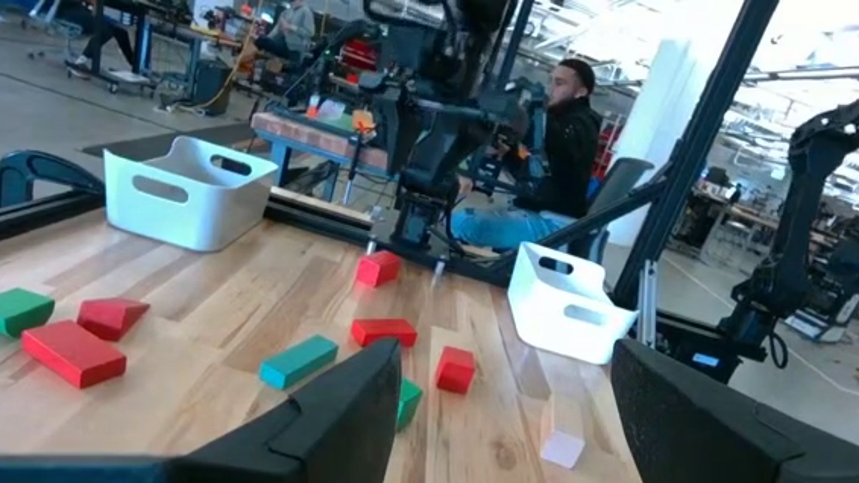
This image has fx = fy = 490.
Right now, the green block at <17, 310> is 397 millimeters from the gripper tips.
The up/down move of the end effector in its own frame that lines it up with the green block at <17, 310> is 81 millimeters down.
